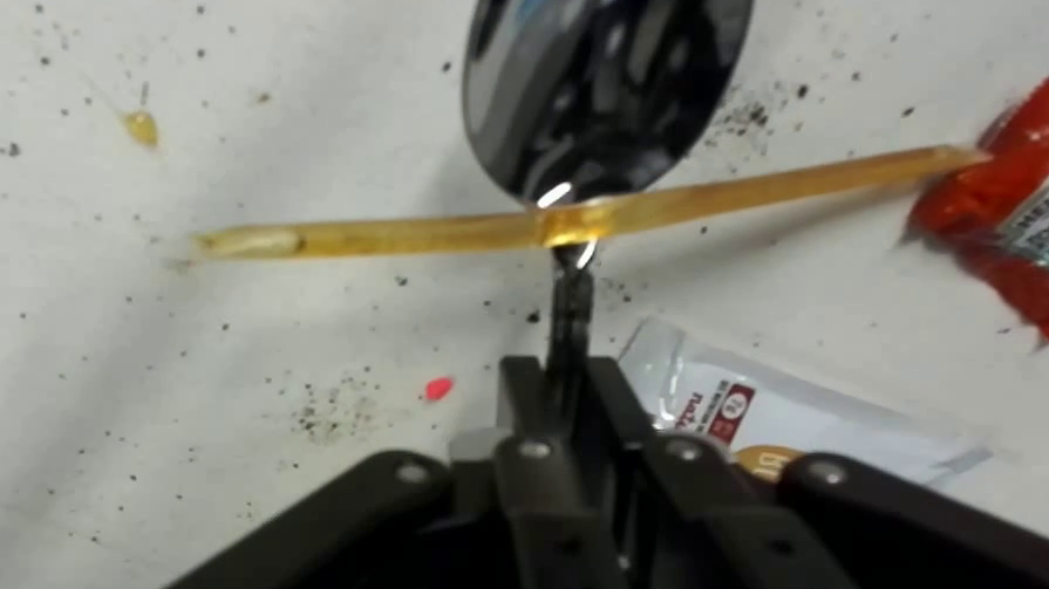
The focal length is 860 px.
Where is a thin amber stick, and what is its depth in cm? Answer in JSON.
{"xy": [620, 214], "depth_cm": 15.1}
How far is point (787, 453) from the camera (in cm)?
21.5
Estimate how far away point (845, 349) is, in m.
0.212
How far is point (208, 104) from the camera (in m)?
0.164
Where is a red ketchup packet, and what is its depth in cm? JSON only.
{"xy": [1036, 214], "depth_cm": 18.8}
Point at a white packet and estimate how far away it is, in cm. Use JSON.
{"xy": [708, 394], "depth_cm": 20.6}
